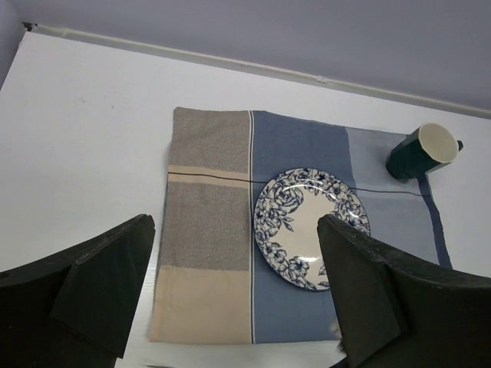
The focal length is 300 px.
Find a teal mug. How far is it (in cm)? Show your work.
Pixel: (430, 149)
Endpoints: (408, 135), (434, 169)
Size in the image = √((434 - 408)² + (169 - 135)²) = 43 px
Actual size ≈ 7.4 cm
Depth = focal length · actual size / size in the image = 300 · 7.4 / 43 = 51.6 cm
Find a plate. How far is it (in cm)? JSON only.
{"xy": [292, 202], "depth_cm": 53.3}
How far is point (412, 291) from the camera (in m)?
0.067
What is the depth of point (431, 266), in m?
0.084
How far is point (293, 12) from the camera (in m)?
0.540
